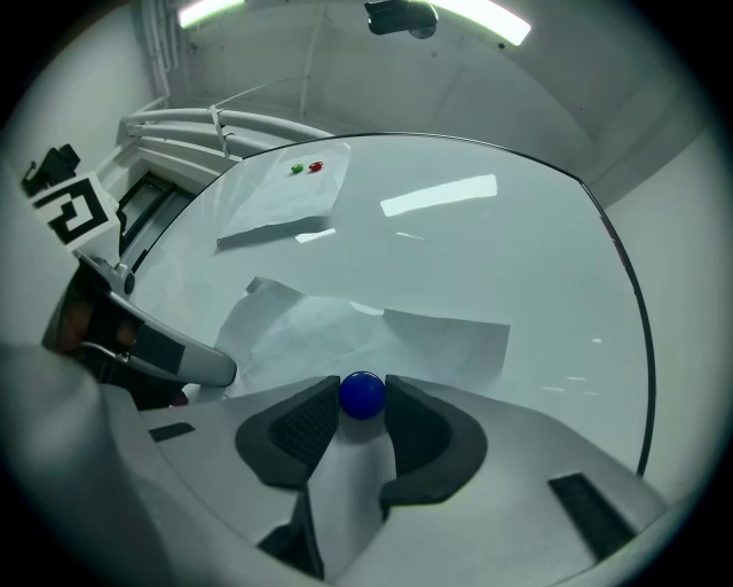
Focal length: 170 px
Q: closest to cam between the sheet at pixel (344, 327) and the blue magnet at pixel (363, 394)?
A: blue magnet
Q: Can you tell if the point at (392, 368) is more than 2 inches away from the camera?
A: yes
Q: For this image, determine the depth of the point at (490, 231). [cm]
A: 15.4
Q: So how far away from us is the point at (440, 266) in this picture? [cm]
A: 14.1
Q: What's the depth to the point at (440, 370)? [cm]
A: 10.0
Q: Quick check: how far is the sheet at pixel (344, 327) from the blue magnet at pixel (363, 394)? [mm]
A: 49
